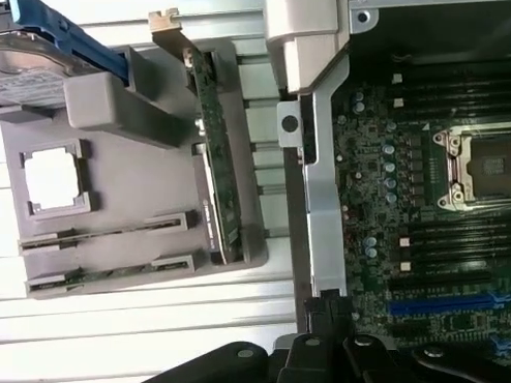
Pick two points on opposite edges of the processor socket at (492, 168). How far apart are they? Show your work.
Actual size ≈ 7.4 cm
Edge pixels: (490, 123), (495, 207)
Apparent size = √((495 − 490)² + (207 − 123)²) = 84 px
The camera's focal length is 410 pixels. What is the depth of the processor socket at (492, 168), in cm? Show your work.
Distance from the camera = focal length × actual size ÷ apparent size = 410 × 7.4 ÷ 84 = 36.1 cm
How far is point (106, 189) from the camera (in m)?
0.358
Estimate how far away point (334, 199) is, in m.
0.210
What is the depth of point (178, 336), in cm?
36.9
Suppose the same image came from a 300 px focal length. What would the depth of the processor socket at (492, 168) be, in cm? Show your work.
Distance from the camera = focal length × actual size ÷ apparent size = 300 × 7.4 ÷ 84 = 26.4 cm
